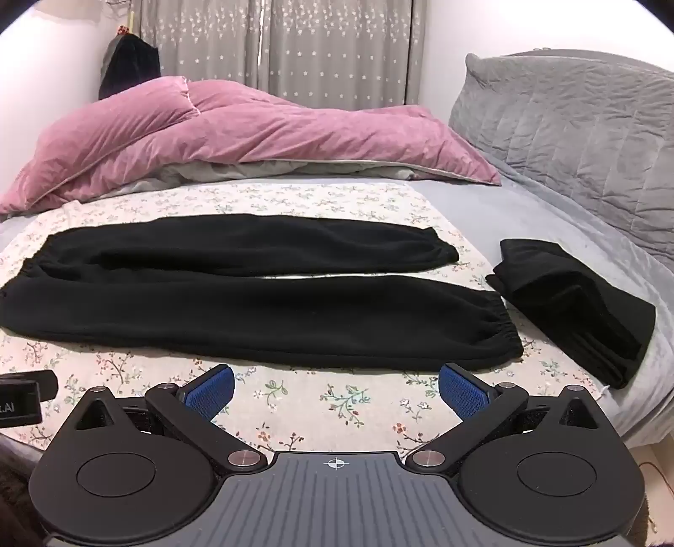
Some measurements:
[request] Compute the depth of pixel (158, 242) in camera coordinates. I need it in inches. Use a full sentence.
[reply] Looking through the camera, pixel (158, 242) is about 17.9 inches away.
[request] Between pixel (153, 224) and pixel (216, 175), what's closest to the camera? Use a full sentence.
[reply] Of pixel (153, 224) and pixel (216, 175), the one in front from the camera's view is pixel (153, 224).
[request] Tell me the distance from the camera to the folded black garment at (577, 320). I need it in inches. Use a full sentence.
[reply] Seen from the camera, the folded black garment at (577, 320) lies at a depth of 12.8 inches.
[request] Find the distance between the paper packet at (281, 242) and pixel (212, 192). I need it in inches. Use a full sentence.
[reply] I don't see the paper packet anywhere in the frame.
